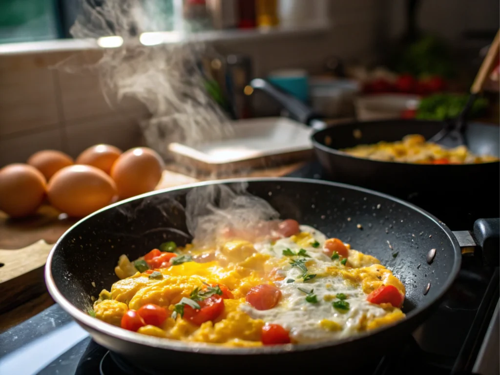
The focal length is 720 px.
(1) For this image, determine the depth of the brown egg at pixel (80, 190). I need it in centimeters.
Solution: 67.5 centimeters from the camera.
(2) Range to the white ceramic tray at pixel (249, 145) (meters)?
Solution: About 0.936 meters from the camera.
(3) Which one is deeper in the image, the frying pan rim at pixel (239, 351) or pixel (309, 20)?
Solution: Pixel (309, 20).
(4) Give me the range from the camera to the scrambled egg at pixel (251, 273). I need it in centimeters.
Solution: 57.3 centimeters from the camera.
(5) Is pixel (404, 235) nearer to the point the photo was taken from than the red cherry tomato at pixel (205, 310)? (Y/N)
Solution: N
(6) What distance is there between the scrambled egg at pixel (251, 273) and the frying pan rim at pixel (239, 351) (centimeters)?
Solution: Best guess: 15.5 centimeters.
